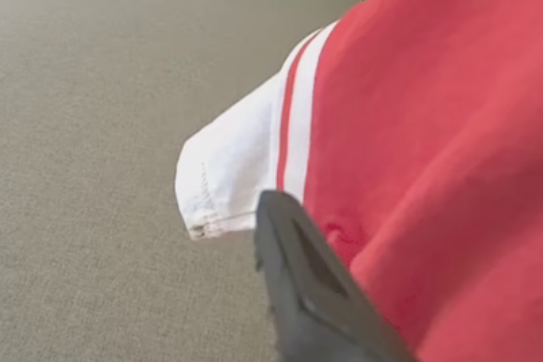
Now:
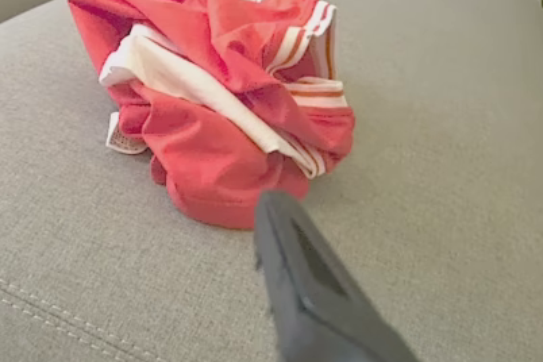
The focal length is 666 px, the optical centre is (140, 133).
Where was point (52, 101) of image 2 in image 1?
out of view
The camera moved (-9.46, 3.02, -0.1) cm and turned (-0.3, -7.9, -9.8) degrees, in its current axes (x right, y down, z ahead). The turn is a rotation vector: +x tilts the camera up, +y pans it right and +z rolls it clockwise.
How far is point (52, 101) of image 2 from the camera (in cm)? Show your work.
Same point in image 1: out of view, so can't triangulate
Depth by eye ≈ 47.0 cm
